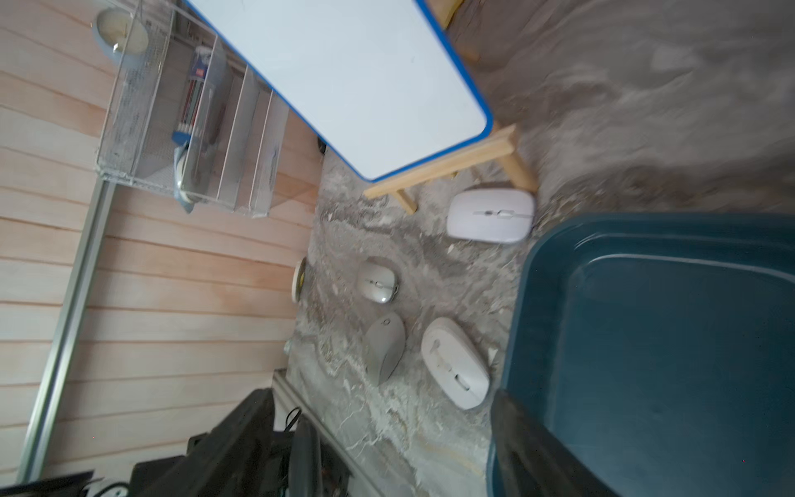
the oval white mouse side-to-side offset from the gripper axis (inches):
3 right
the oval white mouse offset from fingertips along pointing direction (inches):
6
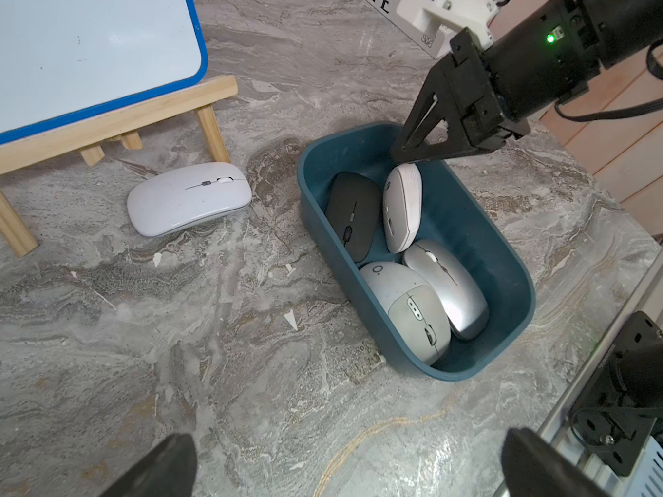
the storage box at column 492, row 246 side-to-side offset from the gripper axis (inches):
6 right
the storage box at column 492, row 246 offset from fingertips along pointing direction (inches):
10
